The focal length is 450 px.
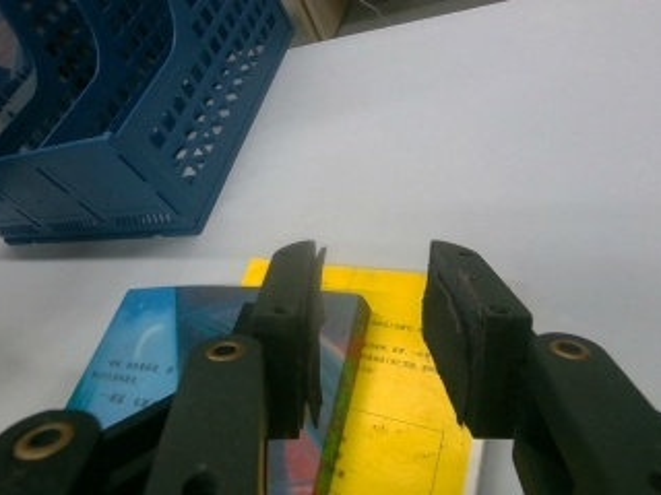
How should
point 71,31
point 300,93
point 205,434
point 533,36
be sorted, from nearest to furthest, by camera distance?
point 205,434 → point 533,36 → point 300,93 → point 71,31

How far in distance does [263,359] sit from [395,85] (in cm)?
31.2

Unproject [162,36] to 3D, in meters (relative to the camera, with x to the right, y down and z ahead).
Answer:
(-0.154, -0.193, 0.408)

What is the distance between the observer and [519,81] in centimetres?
29.2

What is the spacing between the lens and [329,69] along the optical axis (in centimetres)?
39.2

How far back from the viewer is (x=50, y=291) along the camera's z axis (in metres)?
0.36

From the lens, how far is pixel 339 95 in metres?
0.36

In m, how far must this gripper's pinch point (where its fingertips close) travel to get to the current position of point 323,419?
0.09

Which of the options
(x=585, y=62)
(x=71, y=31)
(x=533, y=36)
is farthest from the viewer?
(x=71, y=31)

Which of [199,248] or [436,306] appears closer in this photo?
[436,306]

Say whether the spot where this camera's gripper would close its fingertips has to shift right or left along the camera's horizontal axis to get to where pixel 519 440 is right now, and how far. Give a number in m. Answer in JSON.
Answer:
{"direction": "right", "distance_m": 0.022}

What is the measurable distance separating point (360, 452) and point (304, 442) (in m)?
0.02

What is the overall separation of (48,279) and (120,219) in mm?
98

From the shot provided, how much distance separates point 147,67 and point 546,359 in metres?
0.42

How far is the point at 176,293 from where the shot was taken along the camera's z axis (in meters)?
0.25

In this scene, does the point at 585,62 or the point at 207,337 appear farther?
the point at 585,62

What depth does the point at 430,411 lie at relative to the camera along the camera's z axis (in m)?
0.18

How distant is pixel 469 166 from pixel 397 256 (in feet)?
0.24

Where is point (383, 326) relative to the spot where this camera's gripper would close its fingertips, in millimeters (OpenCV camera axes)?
(15, 30, 97)

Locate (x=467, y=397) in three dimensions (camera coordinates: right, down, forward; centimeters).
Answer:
(2.4, 2.6, 7.7)

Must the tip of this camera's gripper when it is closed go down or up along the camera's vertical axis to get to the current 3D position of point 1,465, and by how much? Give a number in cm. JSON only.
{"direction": "down", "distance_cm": 1.8}

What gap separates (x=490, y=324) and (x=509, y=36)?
0.32 metres

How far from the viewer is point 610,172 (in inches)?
8.99

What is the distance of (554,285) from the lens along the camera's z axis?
0.677 feet

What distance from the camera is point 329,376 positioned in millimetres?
188

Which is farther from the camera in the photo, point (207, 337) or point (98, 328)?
point (98, 328)

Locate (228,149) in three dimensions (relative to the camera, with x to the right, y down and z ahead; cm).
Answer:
(-8.2, -7.9, 36.1)
